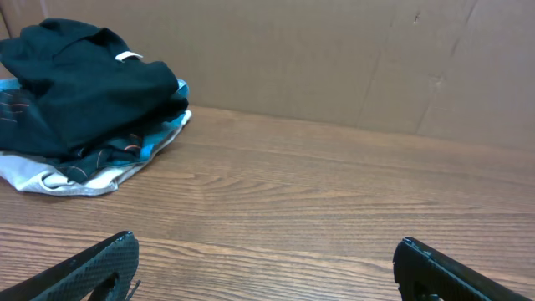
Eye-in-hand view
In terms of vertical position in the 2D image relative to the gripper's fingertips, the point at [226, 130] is further up.
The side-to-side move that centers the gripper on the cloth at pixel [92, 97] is 20.0 centimeters left.
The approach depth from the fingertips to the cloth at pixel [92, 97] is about 23.1 centimeters.
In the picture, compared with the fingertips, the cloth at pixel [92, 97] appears higher.
